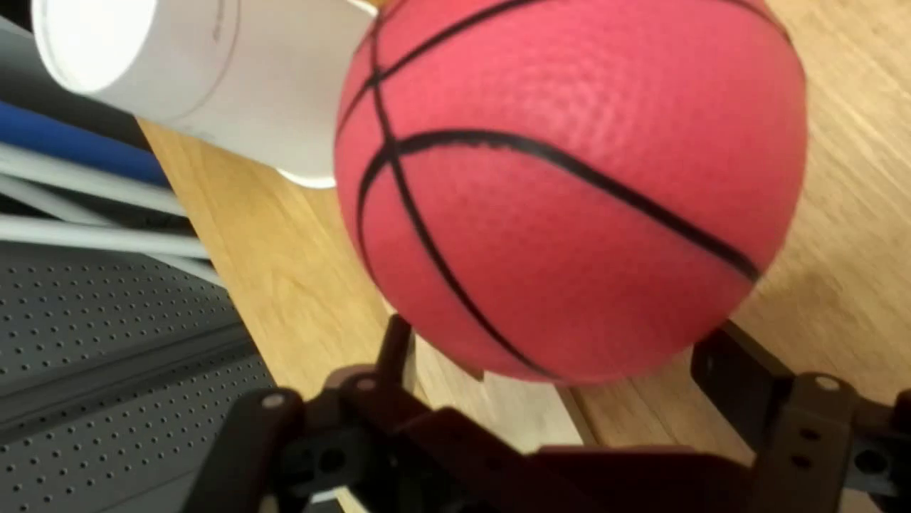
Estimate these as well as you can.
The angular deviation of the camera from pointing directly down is 25°.
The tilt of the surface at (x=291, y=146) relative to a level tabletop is 85°.
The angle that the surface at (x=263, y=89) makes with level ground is 88°.
